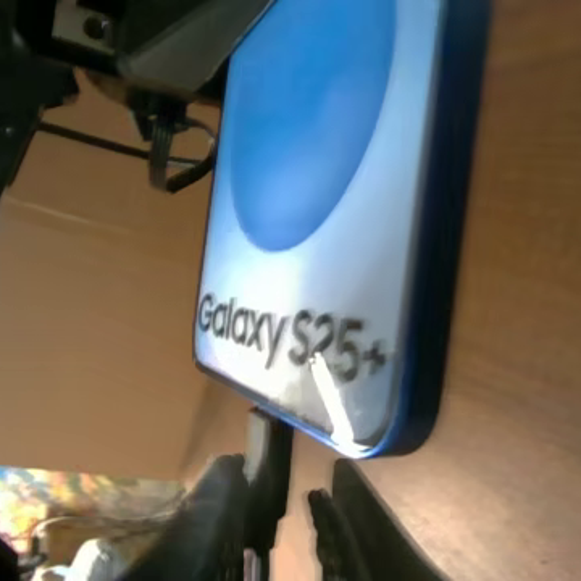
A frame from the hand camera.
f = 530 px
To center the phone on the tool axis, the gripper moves 0.007 meters right and 0.047 meters up.
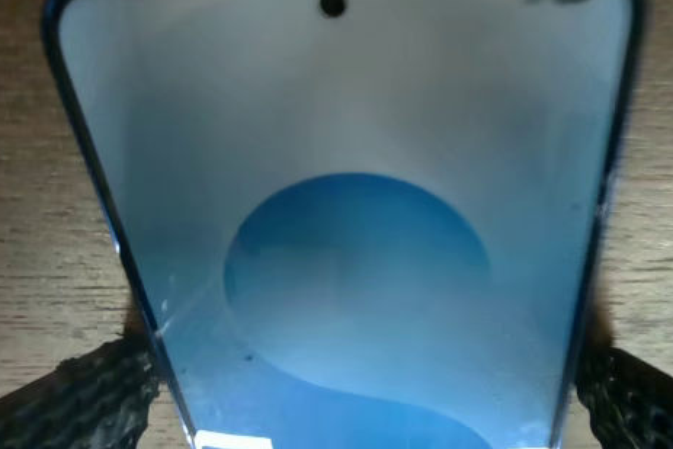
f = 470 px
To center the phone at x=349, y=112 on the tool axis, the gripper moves 0.003 meters left and 0.054 meters up.
